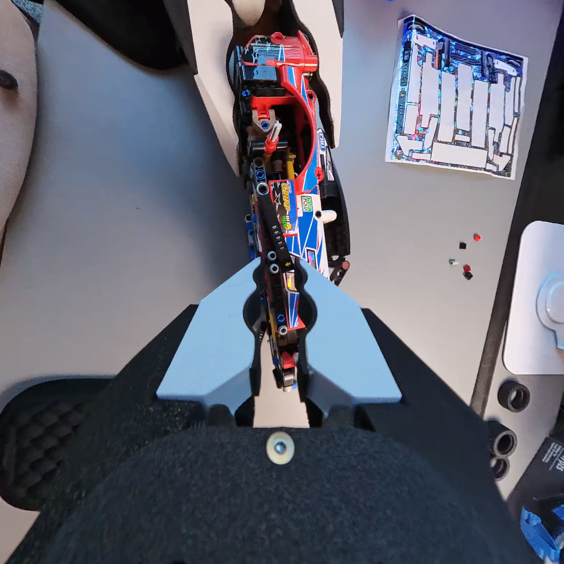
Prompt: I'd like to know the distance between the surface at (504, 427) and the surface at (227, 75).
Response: 52.7 cm

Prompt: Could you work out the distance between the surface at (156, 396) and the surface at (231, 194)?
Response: 23.5 cm

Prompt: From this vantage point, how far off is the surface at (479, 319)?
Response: 33.7 cm

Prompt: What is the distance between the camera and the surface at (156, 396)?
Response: 6.3 cm

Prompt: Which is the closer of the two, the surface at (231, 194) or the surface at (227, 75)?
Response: the surface at (227, 75)

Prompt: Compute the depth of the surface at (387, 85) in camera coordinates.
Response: 28.4 cm

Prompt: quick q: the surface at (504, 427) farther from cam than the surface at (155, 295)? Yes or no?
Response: yes

